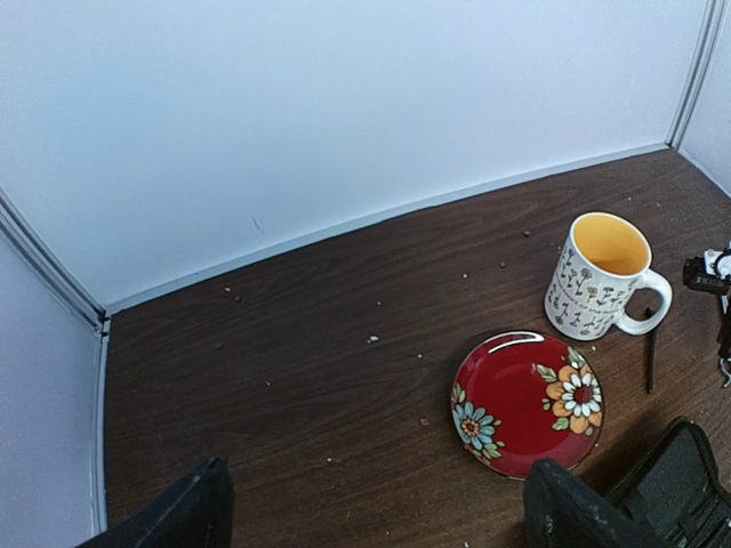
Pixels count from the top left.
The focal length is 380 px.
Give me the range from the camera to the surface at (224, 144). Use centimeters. I'd estimate 41.4 centimeters.
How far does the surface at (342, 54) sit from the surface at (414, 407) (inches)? I get 15.3 inches.
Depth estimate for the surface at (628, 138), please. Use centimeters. About 61.3 centimeters.
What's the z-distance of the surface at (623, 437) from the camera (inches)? Maybe 12.5 inches.
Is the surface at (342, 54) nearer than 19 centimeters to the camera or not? No
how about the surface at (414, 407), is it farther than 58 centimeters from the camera No
